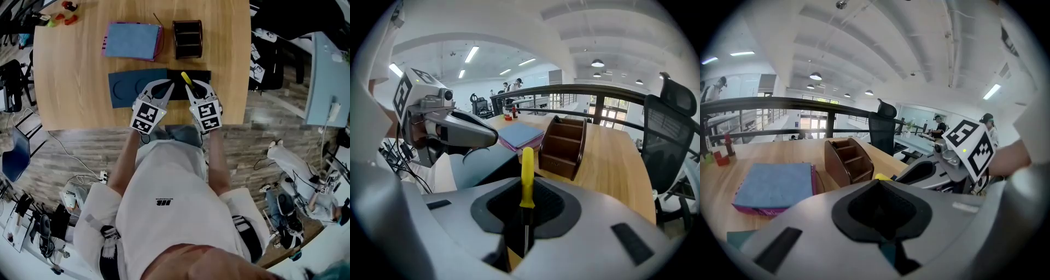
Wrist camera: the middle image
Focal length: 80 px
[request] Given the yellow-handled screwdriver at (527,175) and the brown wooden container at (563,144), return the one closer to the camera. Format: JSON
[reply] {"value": "yellow-handled screwdriver"}
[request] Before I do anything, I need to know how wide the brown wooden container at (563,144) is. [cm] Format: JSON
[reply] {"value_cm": 10}
